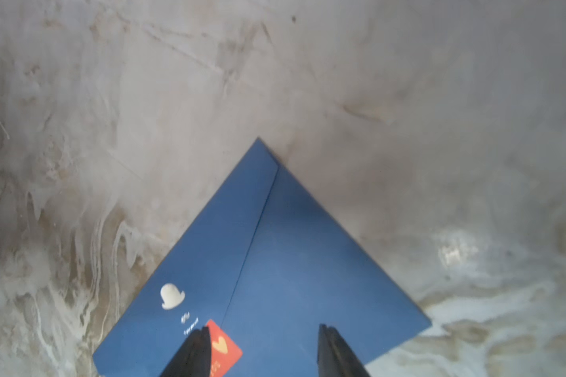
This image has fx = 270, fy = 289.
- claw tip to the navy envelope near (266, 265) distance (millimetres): 45
